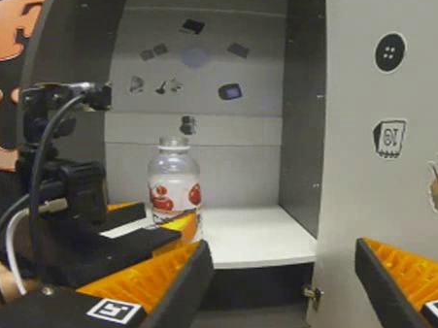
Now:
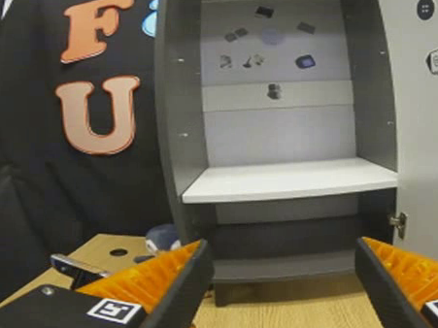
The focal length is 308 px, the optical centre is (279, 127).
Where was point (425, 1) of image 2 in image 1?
[392, 41]
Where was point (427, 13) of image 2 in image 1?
[391, 60]
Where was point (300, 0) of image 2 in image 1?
[238, 15]
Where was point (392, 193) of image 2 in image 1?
[308, 268]
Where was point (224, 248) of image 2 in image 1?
hidden
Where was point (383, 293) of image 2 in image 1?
on the gripper
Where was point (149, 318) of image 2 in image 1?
on the gripper
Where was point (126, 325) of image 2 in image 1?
on the gripper
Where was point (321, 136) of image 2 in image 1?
[238, 180]
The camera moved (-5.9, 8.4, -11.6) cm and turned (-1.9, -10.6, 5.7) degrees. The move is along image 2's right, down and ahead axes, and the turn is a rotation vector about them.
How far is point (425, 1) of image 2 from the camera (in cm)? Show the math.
Same point in image 1: (392, 41)
Lens distortion: too large to triangulate
Depth: about 35.1 cm
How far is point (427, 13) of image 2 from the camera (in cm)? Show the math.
Same point in image 1: (391, 60)
Lens distortion: too large to triangulate
Depth: about 35.3 cm
